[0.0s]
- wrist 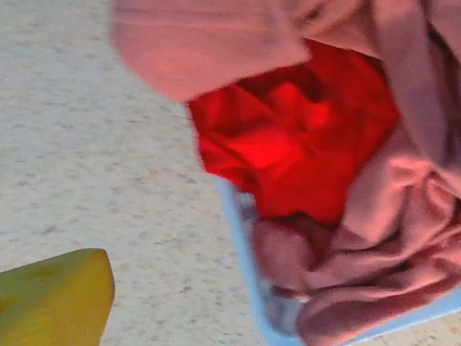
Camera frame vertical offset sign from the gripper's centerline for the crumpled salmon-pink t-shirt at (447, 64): up
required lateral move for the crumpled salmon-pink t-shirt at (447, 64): right
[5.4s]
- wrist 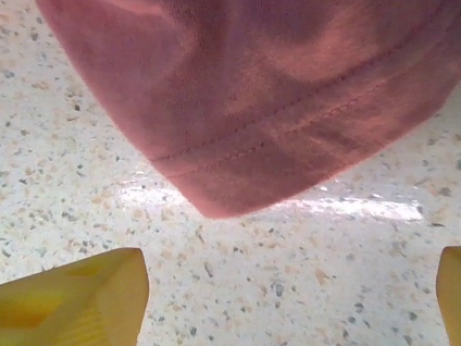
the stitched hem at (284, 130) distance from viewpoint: 10.6 centimetres
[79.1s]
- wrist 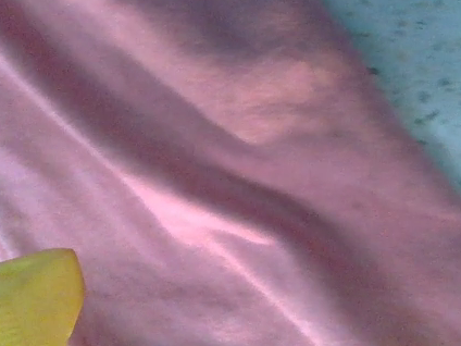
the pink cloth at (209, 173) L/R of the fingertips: left
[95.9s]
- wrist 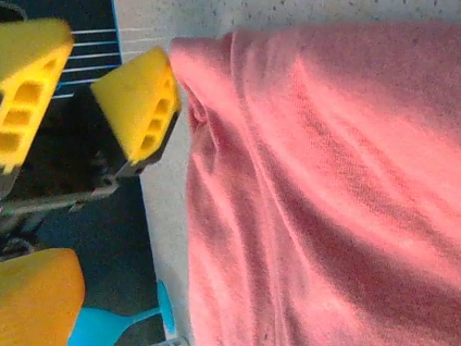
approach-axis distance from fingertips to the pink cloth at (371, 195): 3.4 centimetres
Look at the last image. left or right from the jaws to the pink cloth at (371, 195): right
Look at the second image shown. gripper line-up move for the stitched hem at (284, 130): 0.2 centimetres to the left, 2.1 centimetres up
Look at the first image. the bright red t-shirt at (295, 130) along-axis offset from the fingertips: 10.4 centimetres
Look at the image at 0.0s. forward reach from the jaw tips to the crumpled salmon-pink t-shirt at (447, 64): 8.9 centimetres
